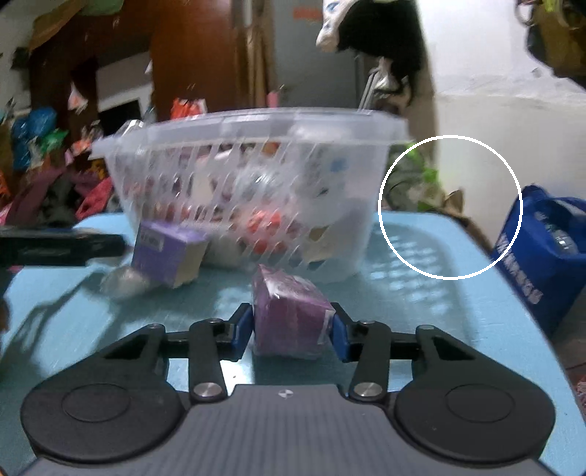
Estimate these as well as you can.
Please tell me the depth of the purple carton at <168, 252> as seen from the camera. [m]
0.2 meters

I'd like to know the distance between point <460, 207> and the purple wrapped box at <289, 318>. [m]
1.0 meters

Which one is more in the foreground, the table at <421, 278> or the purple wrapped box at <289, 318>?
the purple wrapped box

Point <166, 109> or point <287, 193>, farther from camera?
point <166, 109>

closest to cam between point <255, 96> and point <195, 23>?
point <195, 23>

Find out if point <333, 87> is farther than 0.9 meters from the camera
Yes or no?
yes

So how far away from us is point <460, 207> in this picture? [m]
0.8 meters

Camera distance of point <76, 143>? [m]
2.2 meters

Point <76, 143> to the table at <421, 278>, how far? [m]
3.4 meters

